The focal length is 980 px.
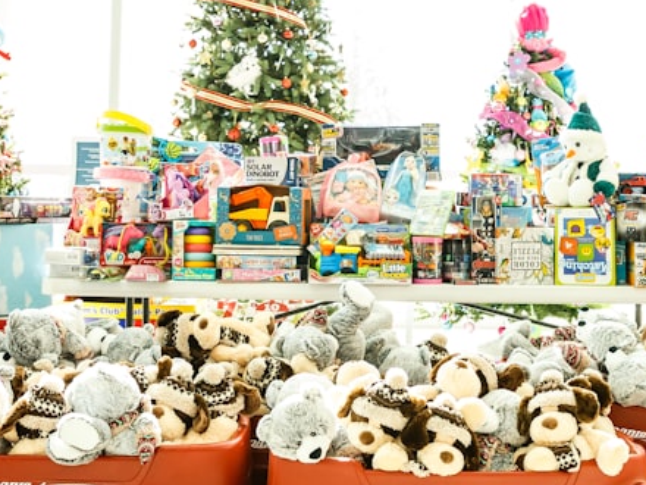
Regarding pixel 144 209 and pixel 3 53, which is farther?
pixel 3 53

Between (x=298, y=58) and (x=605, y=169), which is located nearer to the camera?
(x=605, y=169)

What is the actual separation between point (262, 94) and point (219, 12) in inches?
19.9

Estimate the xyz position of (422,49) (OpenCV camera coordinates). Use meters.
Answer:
(0.75, -1.47, 7.33)

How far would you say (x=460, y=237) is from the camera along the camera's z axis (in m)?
3.07

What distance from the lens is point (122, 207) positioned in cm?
322

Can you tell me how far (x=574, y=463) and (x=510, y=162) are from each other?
3.35 m

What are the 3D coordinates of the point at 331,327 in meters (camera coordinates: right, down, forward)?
(0.02, 0.22, 2.61)

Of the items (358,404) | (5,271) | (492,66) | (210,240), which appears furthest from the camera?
(492,66)

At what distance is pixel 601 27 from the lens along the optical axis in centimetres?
710

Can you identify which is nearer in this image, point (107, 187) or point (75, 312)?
point (75, 312)

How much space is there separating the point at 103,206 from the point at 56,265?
0.76ft

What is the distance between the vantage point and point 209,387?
2301mm

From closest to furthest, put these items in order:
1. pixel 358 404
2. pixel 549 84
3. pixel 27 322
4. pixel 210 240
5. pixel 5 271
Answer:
1. pixel 358 404
2. pixel 27 322
3. pixel 210 240
4. pixel 5 271
5. pixel 549 84

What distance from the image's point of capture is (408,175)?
3136 millimetres

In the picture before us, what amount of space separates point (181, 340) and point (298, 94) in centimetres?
285

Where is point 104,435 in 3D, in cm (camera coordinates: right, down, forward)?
(-43, 38, 203)

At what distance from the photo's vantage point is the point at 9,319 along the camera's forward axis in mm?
2607

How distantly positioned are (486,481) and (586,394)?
284mm

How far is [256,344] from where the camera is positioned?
8.53ft

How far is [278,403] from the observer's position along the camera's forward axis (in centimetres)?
206

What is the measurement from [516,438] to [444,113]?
5.50 m

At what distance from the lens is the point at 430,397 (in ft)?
6.90
